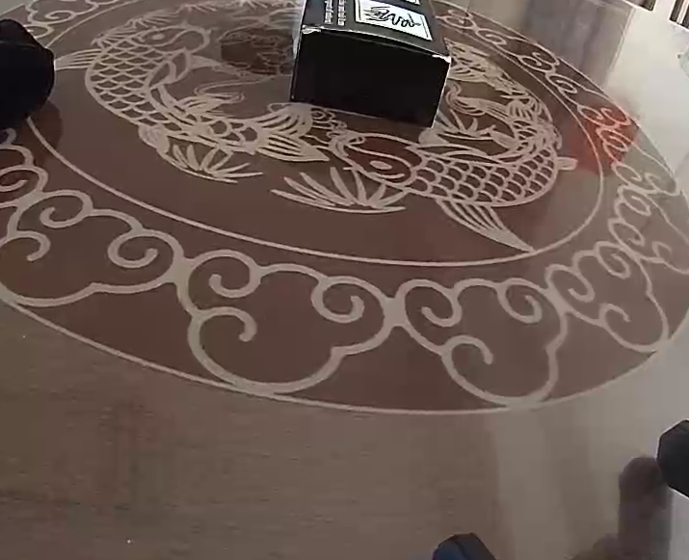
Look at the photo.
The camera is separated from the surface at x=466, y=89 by 27.6 cm.
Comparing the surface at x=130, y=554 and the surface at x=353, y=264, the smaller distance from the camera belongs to the surface at x=130, y=554.
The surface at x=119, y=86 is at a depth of 22.0 cm.
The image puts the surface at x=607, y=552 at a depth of 12.7 cm.
